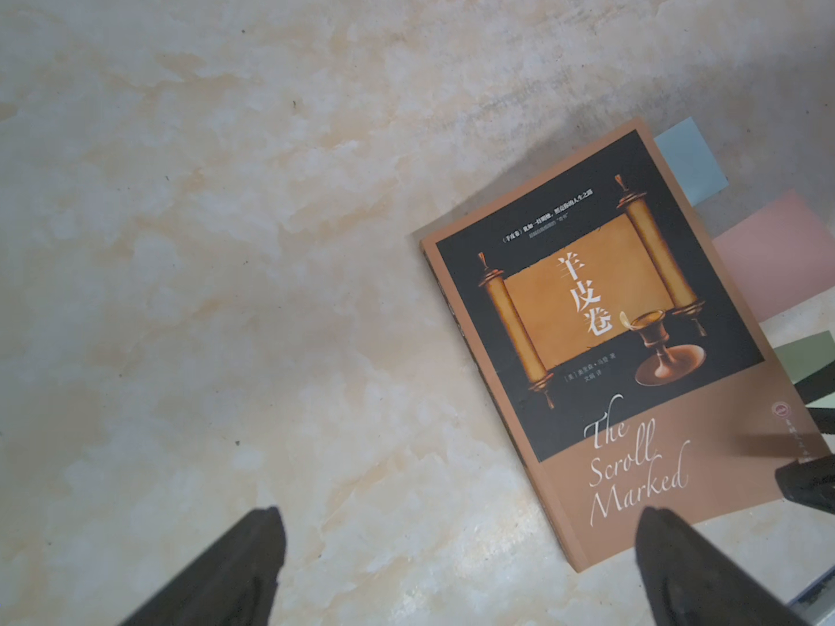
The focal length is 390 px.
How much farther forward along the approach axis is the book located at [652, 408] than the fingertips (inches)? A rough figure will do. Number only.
4
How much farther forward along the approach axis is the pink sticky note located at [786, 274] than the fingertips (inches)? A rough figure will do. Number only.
5
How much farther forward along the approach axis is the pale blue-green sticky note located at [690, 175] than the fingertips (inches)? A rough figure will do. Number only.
8
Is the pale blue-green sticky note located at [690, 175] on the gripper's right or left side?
right
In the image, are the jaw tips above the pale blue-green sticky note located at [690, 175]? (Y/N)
N
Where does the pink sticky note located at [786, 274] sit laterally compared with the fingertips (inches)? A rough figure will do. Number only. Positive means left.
-7
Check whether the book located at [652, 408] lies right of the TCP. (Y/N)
Y
